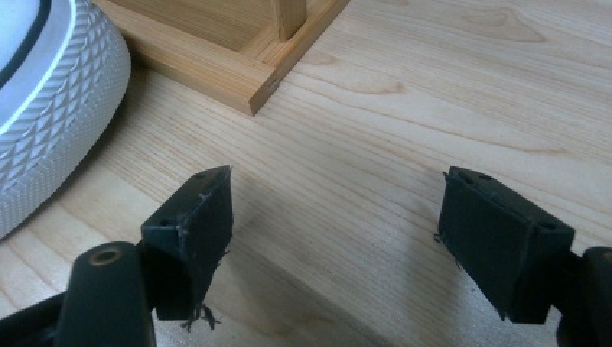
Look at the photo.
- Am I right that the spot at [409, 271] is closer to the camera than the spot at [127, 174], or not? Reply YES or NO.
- YES
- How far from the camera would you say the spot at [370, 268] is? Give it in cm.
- about 9.9 centimetres
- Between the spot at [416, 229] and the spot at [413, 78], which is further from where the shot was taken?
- the spot at [413, 78]
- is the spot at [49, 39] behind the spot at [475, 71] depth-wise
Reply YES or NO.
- NO
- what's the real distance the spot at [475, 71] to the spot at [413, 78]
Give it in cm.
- about 2.9 centimetres
